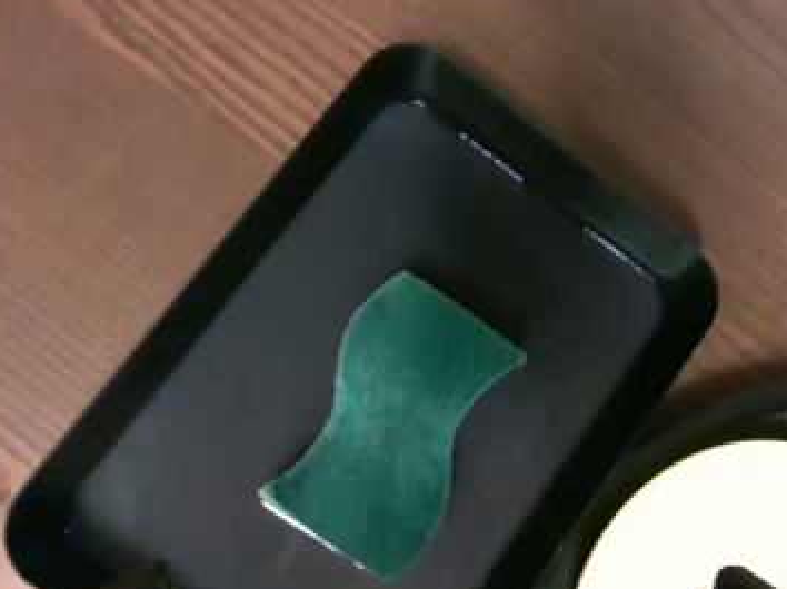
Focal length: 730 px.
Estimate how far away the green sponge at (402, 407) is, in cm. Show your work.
True size ≈ 11.2 cm
Endpoints: (330, 546), (456, 305)
Size in pixels = √((456 - 330)² + (546 - 305)²) = 272 px
Distance from the camera = focal length · true size / size in pixels = 730 · 11.2 / 272 = 30.1 cm
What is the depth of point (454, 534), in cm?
33.1
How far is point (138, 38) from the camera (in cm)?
33.3
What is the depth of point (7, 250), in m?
0.318
